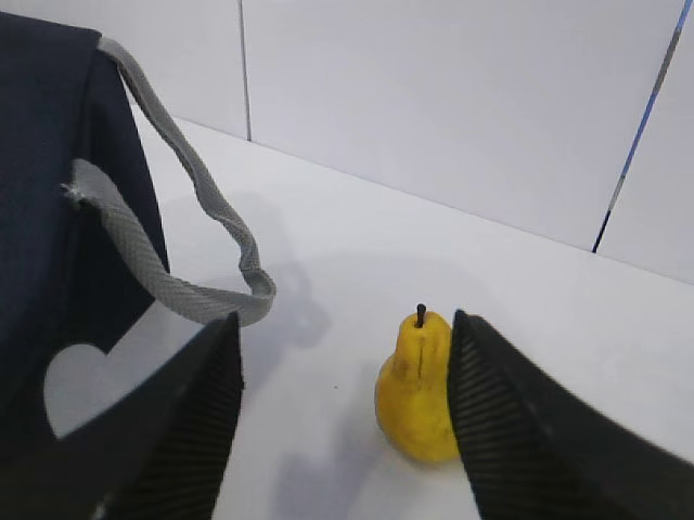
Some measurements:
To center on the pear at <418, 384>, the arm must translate right.
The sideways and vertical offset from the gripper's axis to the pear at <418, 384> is 4 centimeters to the right and 11 centimeters down.
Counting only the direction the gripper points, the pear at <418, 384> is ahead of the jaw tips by 12 centimeters.
